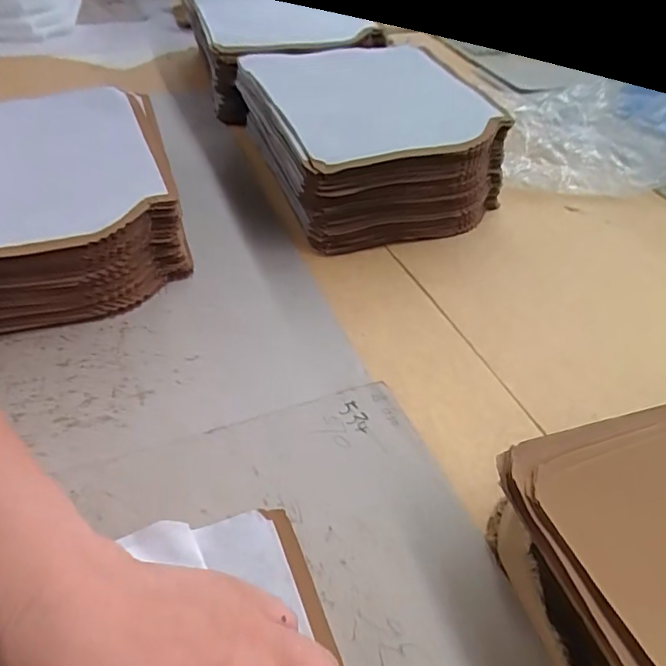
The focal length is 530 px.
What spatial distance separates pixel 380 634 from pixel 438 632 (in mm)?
30

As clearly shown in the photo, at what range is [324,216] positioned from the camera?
46.7 centimetres

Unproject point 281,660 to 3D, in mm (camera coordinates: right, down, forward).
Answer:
(-20, 130, 210)

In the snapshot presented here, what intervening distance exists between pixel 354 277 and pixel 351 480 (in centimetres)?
20.6

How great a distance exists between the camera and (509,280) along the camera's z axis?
1.565 ft

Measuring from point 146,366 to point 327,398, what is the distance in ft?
0.424

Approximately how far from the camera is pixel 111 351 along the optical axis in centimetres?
37.9

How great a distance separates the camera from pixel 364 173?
1.477ft

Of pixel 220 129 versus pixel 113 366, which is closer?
pixel 113 366

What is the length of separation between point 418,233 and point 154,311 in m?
0.260

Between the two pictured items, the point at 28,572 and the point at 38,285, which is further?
the point at 38,285

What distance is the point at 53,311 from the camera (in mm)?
382

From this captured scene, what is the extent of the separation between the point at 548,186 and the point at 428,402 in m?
0.351

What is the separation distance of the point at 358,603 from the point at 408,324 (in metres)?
0.218

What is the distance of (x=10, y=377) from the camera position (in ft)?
1.152

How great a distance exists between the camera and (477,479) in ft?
1.109

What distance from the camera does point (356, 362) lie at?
0.396 meters

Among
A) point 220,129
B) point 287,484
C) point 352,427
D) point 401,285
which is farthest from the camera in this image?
point 220,129

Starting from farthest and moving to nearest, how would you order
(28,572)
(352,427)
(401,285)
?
1. (401,285)
2. (352,427)
3. (28,572)

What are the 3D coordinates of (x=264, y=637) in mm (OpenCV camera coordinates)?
(-28, 123, 214)

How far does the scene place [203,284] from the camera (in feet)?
1.464

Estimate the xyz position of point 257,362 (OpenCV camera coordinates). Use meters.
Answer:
(-0.054, 0.021, 0.384)

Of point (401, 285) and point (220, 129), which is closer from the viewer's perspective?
point (401, 285)
